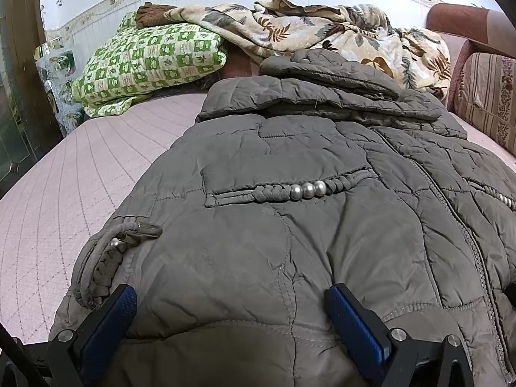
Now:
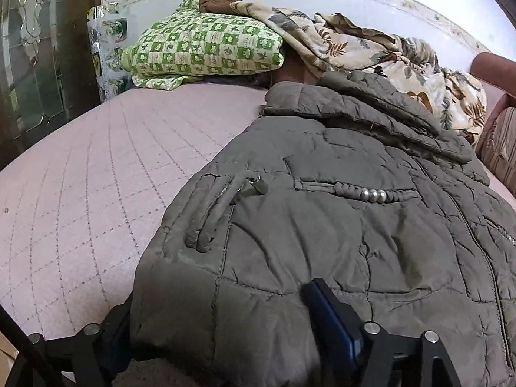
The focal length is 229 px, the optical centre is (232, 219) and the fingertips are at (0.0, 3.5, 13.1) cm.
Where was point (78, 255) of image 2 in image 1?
[31, 305]
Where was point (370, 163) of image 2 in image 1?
[309, 149]
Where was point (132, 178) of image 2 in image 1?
[72, 220]
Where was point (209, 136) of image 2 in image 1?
[146, 158]
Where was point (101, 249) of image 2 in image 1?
[45, 297]
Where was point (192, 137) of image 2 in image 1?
[130, 162]
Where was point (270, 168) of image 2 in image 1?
[181, 190]
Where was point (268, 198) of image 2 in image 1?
[166, 233]
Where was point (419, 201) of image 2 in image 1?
[375, 181]
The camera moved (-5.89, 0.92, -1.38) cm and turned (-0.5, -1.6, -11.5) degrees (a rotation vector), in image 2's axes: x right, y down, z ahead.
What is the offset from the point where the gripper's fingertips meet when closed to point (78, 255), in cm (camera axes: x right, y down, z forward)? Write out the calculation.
In image 1: (31, 305)
Lens distortion: too large to triangulate
Estimated depth ≈ 14.4 cm
Right of the camera ≈ -11.7 cm
Down from the camera ≈ 2.7 cm
From the fingertips = (right, down, depth) − fingertips = (-11.7, 2.7, 14.4) − (0.0, 3.5, 13.1) = (-11.7, -0.8, 1.3) cm
Between the fingers? no
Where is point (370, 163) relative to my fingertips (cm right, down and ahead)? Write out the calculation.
In image 1: (309, 149)
Lens distortion: too large to triangulate
Estimated depth ≈ 20.5 cm
Right of the camera ≈ 14.6 cm
Down from the camera ≈ -6.0 cm
From the fingertips = (right, down, depth) − fingertips = (14.6, -6.0, 20.5) − (0.0, 3.5, 13.1) = (14.6, -9.5, 7.4) cm
Between the fingers? no
